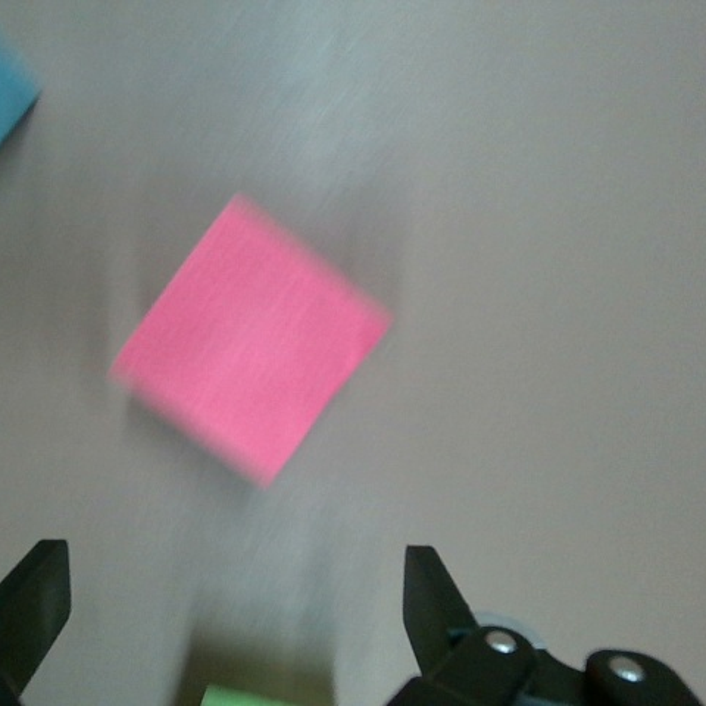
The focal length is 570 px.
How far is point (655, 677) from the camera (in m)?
0.09
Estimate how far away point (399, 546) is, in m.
0.24
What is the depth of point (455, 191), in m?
0.23
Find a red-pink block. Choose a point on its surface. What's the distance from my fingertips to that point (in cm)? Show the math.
Where the fingertips would meet: pixel (238, 574), depth ≈ 16.4 cm
Red-pink block: pixel (252, 339), depth ≈ 16.8 cm
Forward = object depth - fingertip depth = 16.8 - 16.4 = 0.4 cm
Right of the fingertips ≈ 0.4 cm
Down from the fingertips ≈ -6.8 cm
Straight-line distance = √(forward² + right² + down²) = √(0.4² + 0.4² + (-6.8)²) = 6.8 cm
